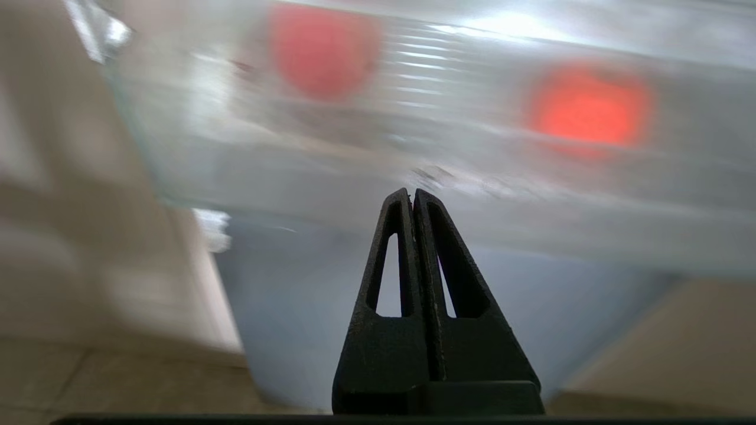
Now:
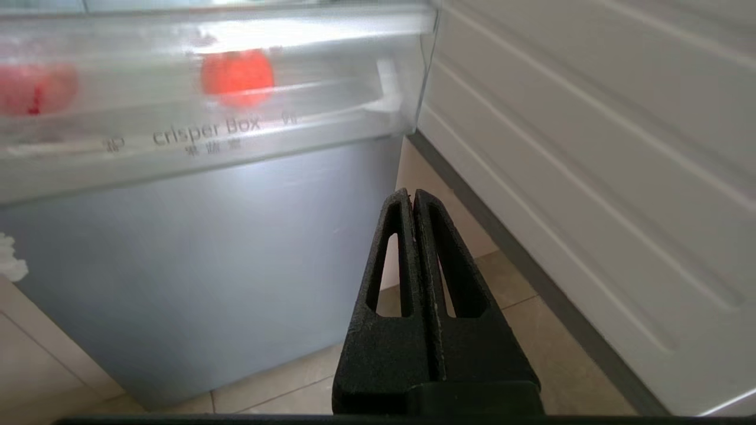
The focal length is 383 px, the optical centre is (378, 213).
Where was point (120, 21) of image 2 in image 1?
out of view
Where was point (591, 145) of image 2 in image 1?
out of view
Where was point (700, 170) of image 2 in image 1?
out of view
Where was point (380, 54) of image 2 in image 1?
out of view
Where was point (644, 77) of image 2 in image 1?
out of view
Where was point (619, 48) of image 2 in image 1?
out of view
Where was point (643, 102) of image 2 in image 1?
out of view
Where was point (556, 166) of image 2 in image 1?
out of view
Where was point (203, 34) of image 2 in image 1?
out of view
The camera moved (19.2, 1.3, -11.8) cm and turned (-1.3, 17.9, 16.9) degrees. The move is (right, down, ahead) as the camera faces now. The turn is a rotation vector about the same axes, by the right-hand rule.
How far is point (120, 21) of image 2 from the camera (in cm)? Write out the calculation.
Match in image 1: out of view, so can't triangulate
Depth ≈ 29.6 cm
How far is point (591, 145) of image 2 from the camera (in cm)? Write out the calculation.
Match in image 1: out of view, so can't triangulate
Depth ≈ 25.3 cm
